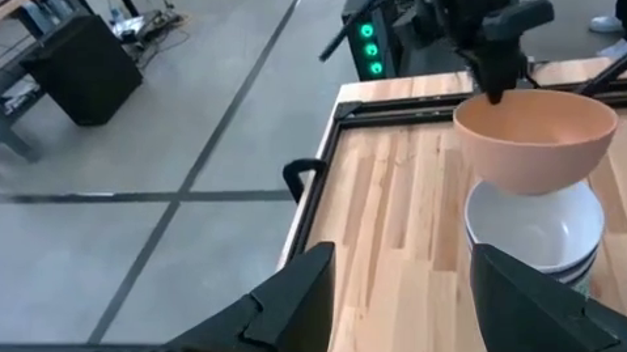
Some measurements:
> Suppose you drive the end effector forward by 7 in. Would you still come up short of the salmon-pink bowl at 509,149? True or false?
true
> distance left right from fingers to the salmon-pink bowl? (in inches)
right 4.2
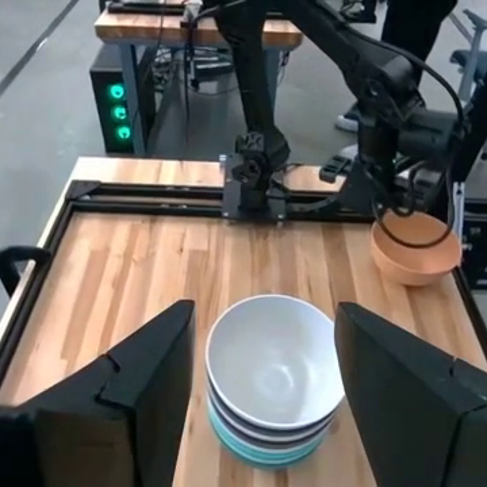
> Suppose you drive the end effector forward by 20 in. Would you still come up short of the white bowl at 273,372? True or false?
false
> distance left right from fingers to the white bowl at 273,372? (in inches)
right 1.4
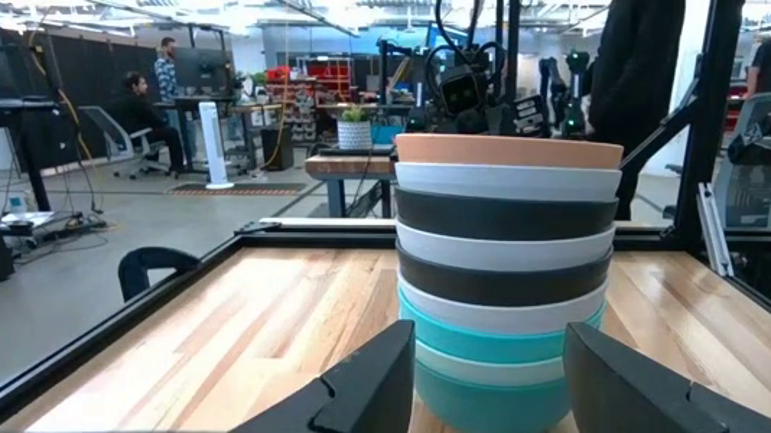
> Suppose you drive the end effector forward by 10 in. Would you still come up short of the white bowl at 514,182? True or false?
false
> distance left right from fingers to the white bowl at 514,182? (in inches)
right 0.8
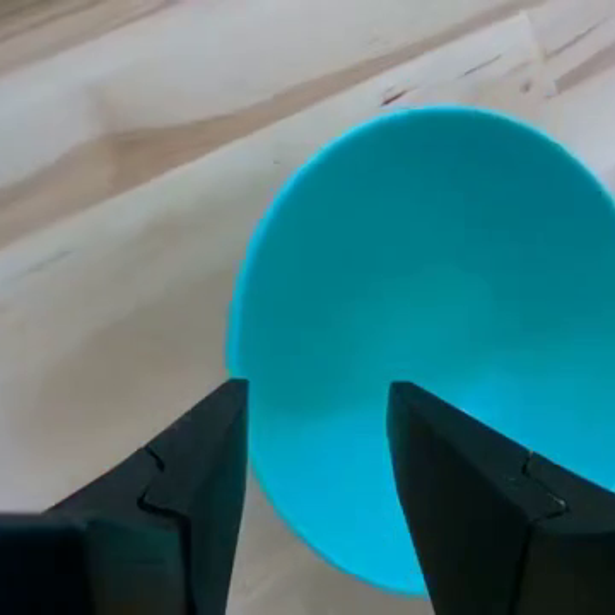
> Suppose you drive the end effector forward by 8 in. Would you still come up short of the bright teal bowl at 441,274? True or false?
false
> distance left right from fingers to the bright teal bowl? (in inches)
right 2.2
